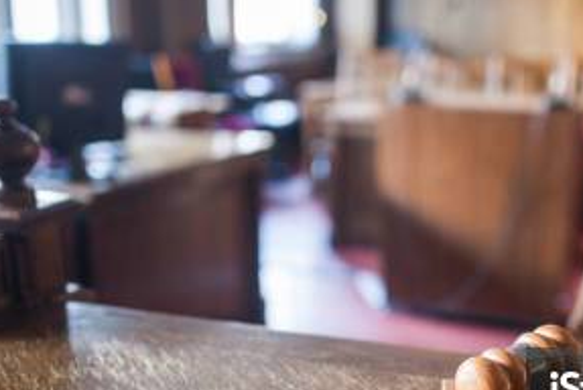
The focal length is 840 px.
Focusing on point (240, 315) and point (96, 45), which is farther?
point (240, 315)

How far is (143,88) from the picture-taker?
7120 mm

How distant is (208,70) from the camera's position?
775 cm

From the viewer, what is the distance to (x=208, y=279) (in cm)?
336

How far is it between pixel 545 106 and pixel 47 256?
284cm

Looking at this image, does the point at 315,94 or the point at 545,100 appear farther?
the point at 315,94

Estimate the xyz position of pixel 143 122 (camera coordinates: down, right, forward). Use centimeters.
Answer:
(-37, -77, 470)

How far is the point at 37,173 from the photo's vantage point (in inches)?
115

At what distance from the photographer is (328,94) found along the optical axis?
6929 millimetres

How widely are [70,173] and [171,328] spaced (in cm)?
163

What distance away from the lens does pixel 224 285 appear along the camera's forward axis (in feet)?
11.5

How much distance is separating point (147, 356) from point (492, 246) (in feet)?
9.78

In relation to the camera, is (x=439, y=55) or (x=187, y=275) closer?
(x=187, y=275)

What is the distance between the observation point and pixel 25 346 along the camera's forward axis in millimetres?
1258

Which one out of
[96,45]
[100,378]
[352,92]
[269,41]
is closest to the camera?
[100,378]

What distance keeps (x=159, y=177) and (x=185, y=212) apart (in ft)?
1.00

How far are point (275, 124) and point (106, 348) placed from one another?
6631 millimetres

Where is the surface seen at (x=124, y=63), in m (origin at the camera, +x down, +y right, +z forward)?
(-0.44, -0.55, 3.02)

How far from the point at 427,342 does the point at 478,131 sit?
1004mm

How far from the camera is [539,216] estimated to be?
3844 millimetres

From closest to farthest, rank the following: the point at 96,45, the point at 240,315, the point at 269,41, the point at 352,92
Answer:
the point at 96,45 < the point at 240,315 < the point at 352,92 < the point at 269,41

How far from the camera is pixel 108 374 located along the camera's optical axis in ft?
3.75

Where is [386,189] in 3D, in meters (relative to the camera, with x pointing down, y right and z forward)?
(-0.02, 0.47, 4.13)
